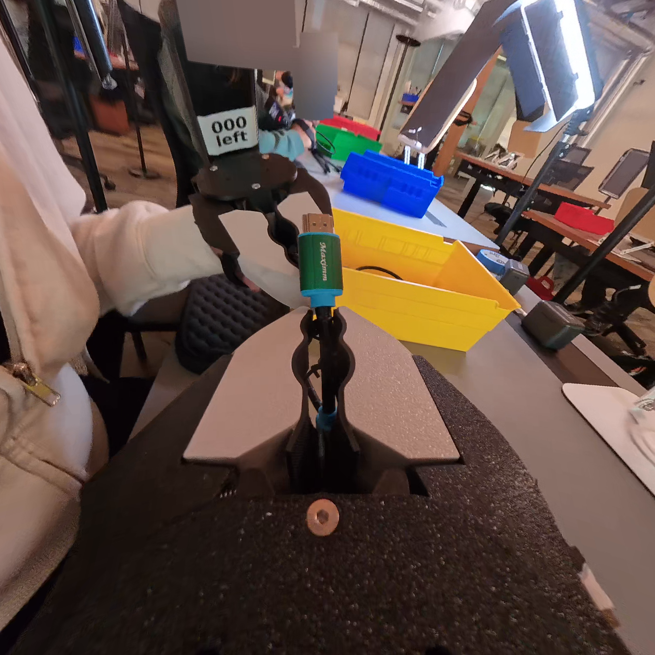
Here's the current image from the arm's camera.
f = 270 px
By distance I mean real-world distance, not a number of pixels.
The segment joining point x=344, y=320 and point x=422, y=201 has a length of 83.6 cm.
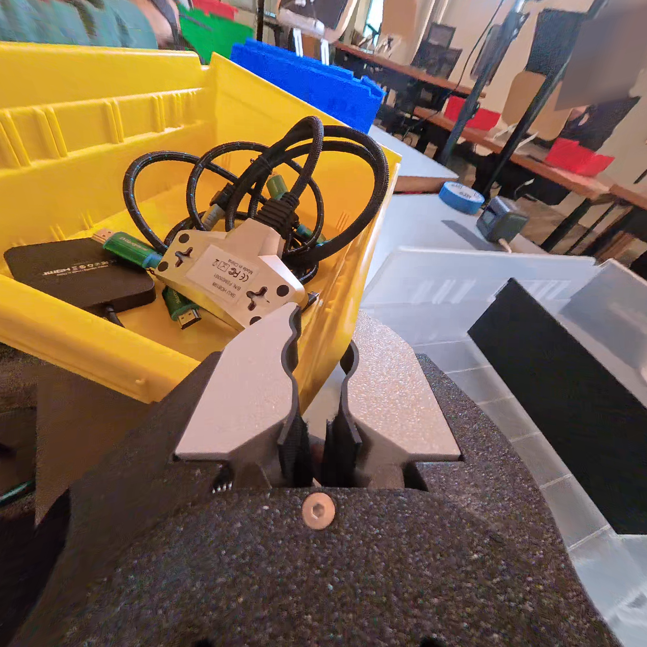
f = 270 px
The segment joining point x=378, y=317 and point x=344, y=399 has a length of 16.4 cm.
